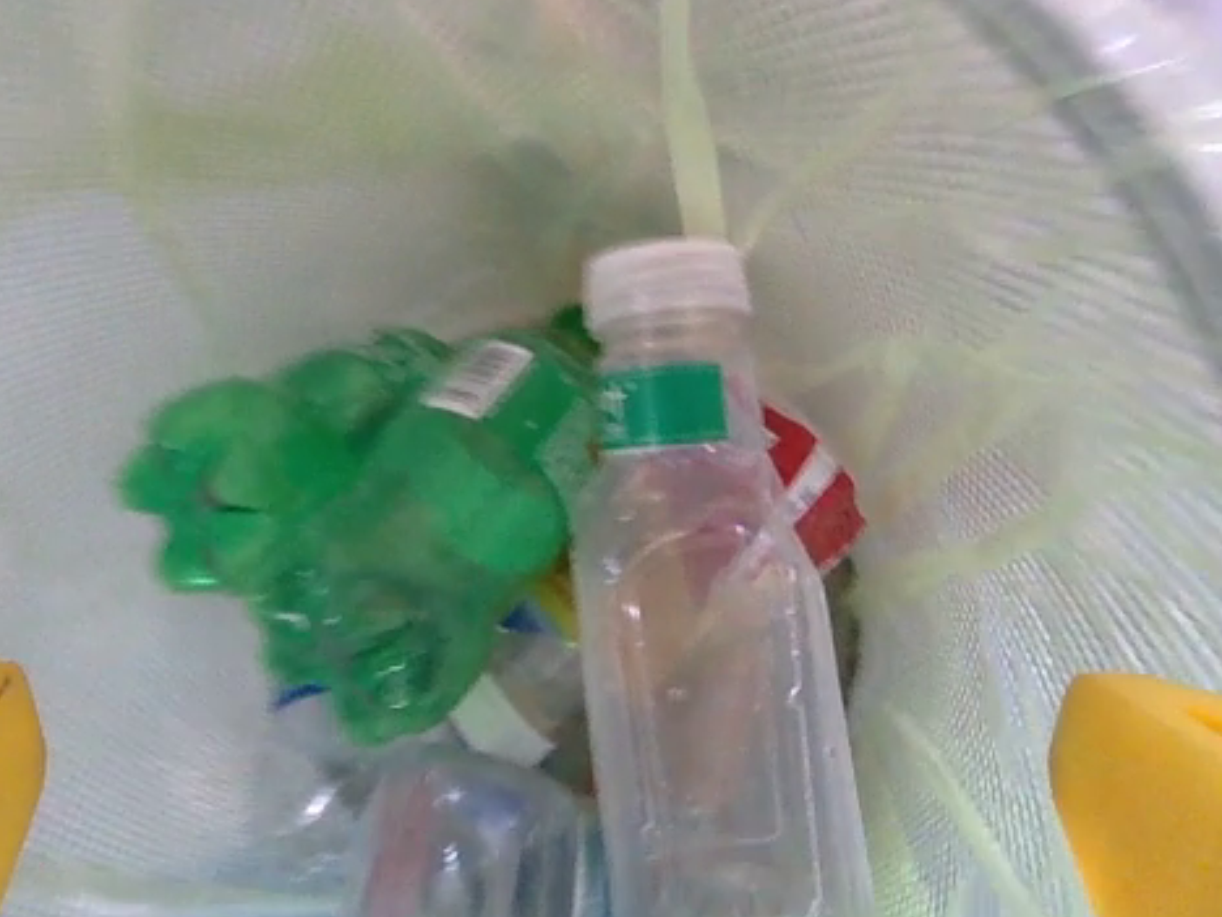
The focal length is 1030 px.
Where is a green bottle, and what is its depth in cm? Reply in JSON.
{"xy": [455, 515], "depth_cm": 26.5}
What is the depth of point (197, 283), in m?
0.27
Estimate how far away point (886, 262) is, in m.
0.17
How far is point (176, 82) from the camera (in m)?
0.22
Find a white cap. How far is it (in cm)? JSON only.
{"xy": [688, 273], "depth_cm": 24.1}
